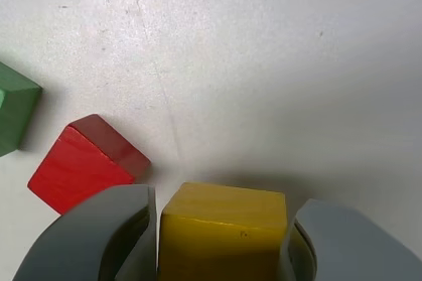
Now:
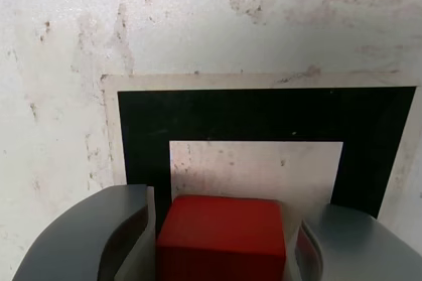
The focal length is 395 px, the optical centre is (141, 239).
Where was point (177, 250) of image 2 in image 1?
moved
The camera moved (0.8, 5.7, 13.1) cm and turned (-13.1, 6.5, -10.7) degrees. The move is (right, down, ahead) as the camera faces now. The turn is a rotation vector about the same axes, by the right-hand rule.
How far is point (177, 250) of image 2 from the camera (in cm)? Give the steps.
In image 1: it moved, so can't triangulate
Depth ≈ 12.0 cm
